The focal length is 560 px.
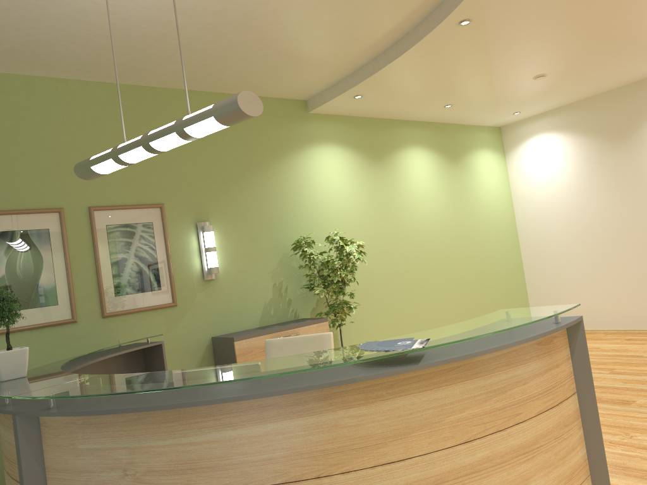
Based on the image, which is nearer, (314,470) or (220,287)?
(314,470)

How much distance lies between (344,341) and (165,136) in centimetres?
415

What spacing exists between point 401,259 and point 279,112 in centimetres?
246

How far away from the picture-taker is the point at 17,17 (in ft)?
12.7

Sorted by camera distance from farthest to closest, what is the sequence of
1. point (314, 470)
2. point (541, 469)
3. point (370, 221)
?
point (370, 221) → point (541, 469) → point (314, 470)

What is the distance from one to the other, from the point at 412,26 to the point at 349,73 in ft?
3.68

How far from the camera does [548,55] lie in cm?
586

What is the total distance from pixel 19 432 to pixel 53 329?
2.58 meters

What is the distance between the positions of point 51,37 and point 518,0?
11.8 feet

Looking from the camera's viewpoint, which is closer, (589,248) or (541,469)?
(541,469)

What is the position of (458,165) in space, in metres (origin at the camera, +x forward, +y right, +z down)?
(8.29, 2.00, -1.14)

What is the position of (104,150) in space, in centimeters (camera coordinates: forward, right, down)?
(515, -201, -85)

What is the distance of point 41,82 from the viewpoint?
4.89 m

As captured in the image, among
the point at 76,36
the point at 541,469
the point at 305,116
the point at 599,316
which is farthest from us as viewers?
the point at 599,316

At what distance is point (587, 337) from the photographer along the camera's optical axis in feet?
25.8

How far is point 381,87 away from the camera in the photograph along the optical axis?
20.0 ft

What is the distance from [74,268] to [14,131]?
1.25m

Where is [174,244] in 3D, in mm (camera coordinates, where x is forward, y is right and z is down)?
(5447, -1453, 21)

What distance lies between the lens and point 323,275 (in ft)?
20.1

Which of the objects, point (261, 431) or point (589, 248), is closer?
point (261, 431)

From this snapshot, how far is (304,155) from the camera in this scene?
6.56m

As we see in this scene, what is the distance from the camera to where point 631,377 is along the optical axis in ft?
17.9

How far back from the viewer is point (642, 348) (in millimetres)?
6666
